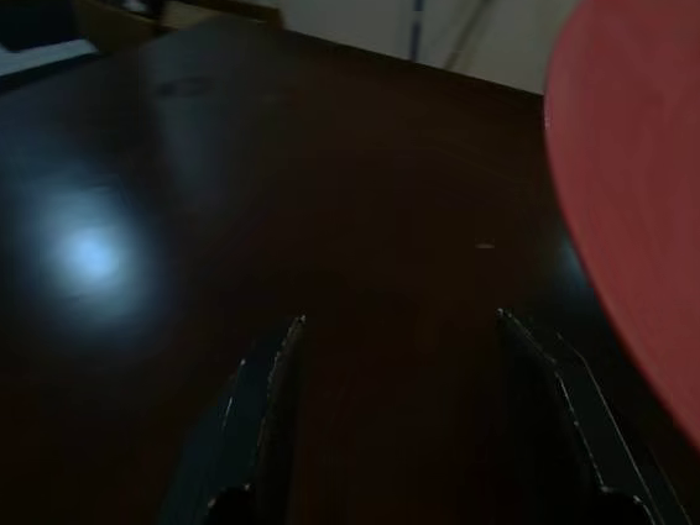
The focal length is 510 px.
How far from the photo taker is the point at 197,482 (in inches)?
2.64

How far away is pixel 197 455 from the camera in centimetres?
7.0

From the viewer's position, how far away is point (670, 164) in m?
0.133

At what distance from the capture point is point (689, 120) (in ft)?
0.462

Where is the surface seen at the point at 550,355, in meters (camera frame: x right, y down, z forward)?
(0.032, 0.015, 0.080)

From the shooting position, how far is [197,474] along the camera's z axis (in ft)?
0.222

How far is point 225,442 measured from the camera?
71 mm

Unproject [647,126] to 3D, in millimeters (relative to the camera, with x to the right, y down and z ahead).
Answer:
(80, -37, 134)

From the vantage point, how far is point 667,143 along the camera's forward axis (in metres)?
0.135

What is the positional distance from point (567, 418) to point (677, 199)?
8.3 cm

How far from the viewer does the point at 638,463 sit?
67mm

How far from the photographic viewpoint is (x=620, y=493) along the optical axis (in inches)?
2.50

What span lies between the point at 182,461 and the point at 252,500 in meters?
0.013

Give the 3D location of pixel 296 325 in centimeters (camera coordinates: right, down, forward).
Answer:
(-1.1, 1.3, 10.4)
